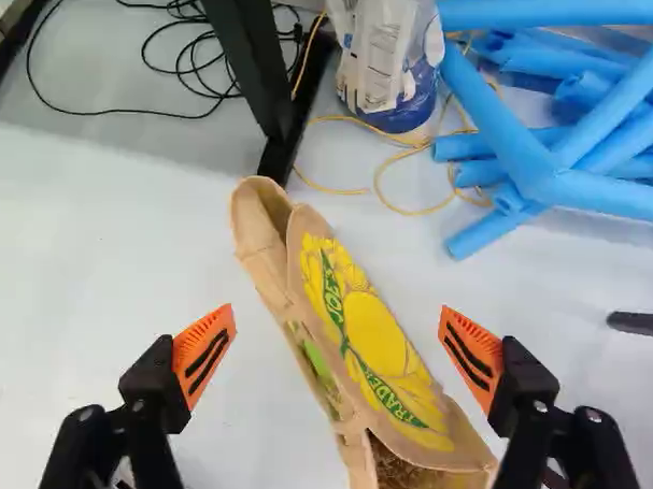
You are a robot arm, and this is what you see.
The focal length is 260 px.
[INFO] the plastic-wrapped container at x=392, y=60 z-depth: 484 mm
[INFO] the bag at x=358, y=313 distance to camera: 450 mm
[INFO] distance the bag at x=358, y=313 to the plastic-wrapped container at x=392, y=60: 466 mm
[INFO] lens-to-pixel x=310, y=432 distance: 540 mm
[INFO] pixel x=56, y=119 or pixel x=594, y=221 in front: pixel x=594, y=221
